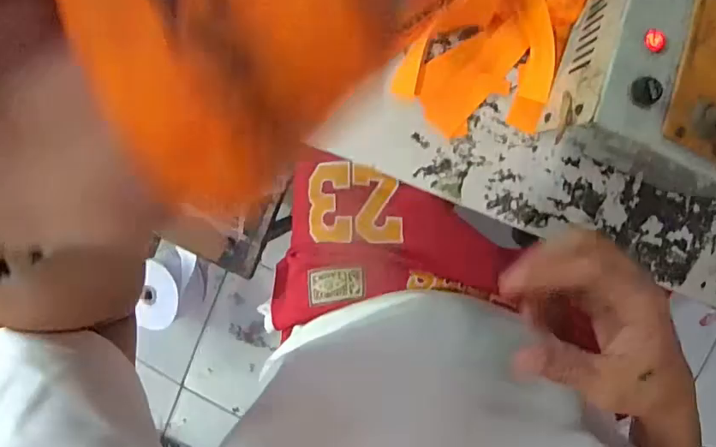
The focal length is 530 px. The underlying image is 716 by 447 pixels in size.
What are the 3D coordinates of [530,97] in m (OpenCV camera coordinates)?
(0.121, -0.087, 0.349)

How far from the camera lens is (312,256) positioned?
55.7cm

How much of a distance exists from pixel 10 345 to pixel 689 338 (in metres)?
1.451

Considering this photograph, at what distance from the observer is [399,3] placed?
347 mm

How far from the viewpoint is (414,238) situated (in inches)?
21.46

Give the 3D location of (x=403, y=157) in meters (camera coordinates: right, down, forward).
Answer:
(0.031, -0.046, 0.364)

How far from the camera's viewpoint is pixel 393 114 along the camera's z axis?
0.359 meters

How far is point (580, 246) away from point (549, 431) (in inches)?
4.29

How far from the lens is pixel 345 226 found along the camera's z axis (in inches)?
21.68

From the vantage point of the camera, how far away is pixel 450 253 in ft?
1.765

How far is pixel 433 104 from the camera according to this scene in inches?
14.08

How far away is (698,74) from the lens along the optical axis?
8.60 inches

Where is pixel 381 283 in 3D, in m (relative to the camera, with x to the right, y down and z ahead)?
(0.024, 0.062, 0.539)

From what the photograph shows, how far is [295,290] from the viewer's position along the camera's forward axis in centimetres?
55.6
